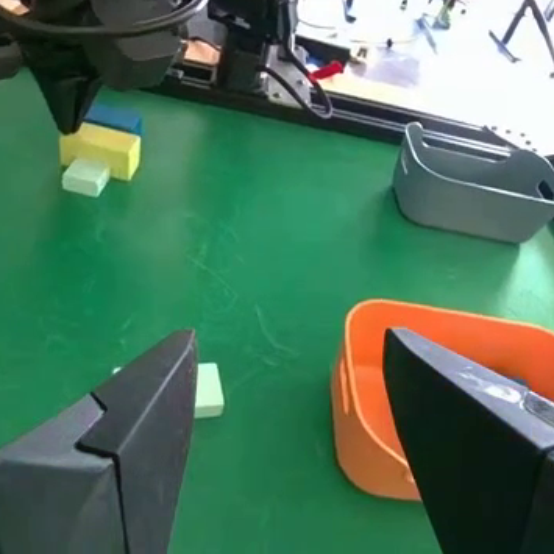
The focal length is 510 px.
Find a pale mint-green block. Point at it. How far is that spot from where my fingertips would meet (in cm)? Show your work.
Where the fingertips would meet: at (303, 356), depth ≈ 10.9 cm
Pale mint-green block: at (86, 177), depth ≈ 40.7 cm
Forward = object depth - fingertip depth = 40.7 - 10.9 = 29.8 cm
Right of the fingertips ≈ -14.5 cm
Down from the fingertips ≈ -9.3 cm
Distance = √(forward² + right² + down²) = √(29.8² + (-14.5)² + (-9.3)²) = 34.4 cm
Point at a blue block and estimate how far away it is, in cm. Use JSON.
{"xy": [113, 117], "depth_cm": 44.8}
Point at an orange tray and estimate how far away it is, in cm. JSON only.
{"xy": [515, 348], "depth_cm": 32.0}
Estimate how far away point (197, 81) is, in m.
0.57
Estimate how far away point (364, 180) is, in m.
0.52
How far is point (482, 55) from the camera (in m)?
3.70
